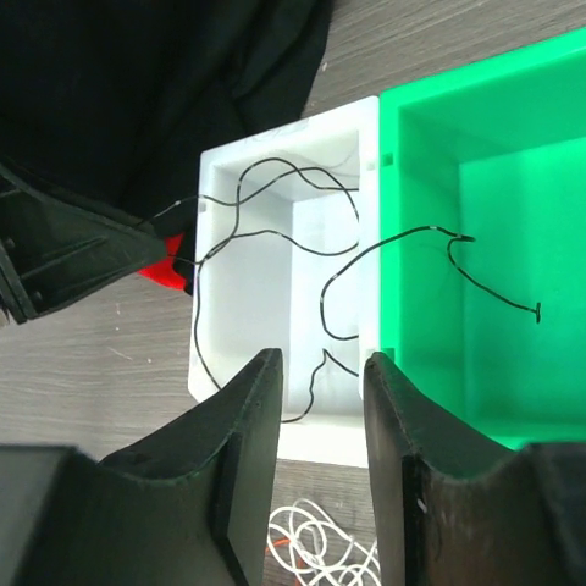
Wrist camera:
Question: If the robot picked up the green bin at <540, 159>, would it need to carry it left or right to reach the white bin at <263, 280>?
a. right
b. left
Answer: b. left

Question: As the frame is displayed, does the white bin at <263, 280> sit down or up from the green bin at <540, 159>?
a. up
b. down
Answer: b. down

